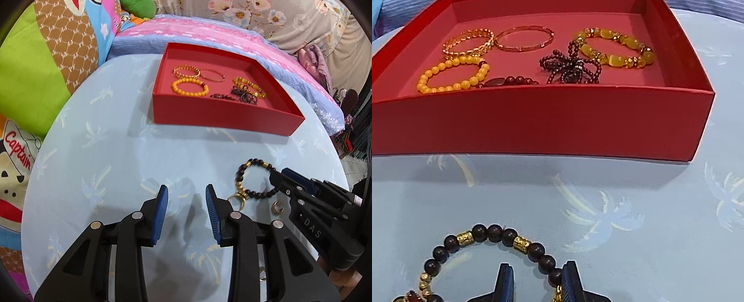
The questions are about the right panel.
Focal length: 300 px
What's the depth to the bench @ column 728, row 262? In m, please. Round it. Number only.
0.12
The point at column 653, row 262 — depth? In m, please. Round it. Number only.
0.13
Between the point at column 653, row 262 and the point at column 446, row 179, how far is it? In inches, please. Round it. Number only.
5
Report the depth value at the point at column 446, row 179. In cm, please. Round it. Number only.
17
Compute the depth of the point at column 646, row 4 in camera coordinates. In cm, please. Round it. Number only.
30
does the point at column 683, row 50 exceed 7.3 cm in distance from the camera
yes
